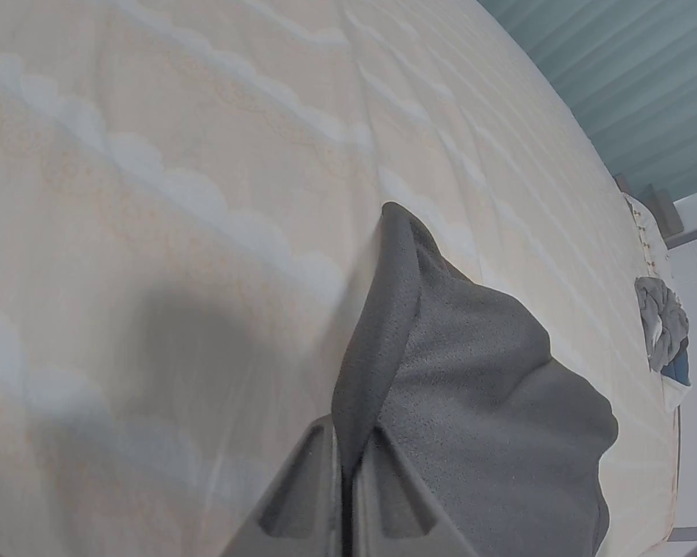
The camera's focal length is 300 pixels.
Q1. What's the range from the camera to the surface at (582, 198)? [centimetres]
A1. 43.5 cm

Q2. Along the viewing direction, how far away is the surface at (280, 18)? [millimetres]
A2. 148 mm

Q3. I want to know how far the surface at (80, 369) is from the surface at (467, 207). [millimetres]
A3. 213 mm

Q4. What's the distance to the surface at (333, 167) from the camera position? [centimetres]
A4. 13.2 cm

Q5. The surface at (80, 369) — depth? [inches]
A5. 2.5 in

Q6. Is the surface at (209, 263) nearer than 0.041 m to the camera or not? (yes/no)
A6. no

